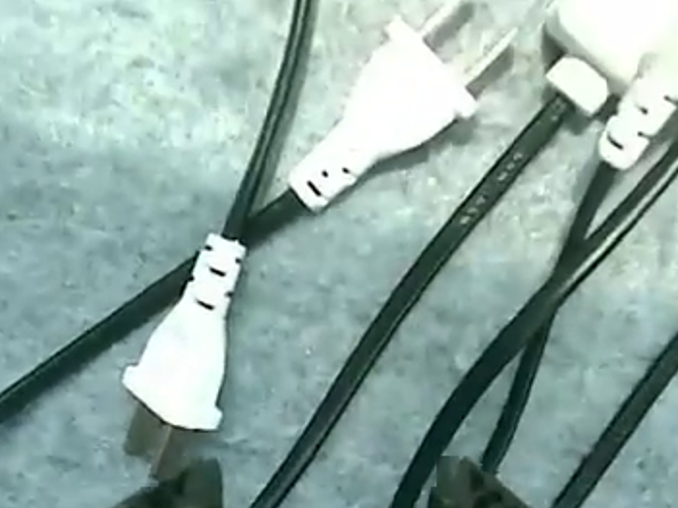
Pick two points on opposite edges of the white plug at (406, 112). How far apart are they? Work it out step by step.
Physical span ≈ 1.9 cm
Endpoints: (358, 81), (437, 133)
Span in the image = √((437 - 358)² + (133 - 81)²) = 95 px
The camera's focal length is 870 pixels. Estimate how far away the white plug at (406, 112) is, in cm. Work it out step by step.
Distance from the camera = focal length × physical span / span in the image = 870 × 1.9 / 95 = 17.4 cm
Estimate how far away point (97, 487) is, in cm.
20.5
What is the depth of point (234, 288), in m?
0.184
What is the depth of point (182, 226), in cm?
18.9
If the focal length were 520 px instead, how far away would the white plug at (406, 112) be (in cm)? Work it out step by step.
Distance from the camera = focal length × physical span / span in the image = 520 × 1.9 / 95 = 10.4 cm
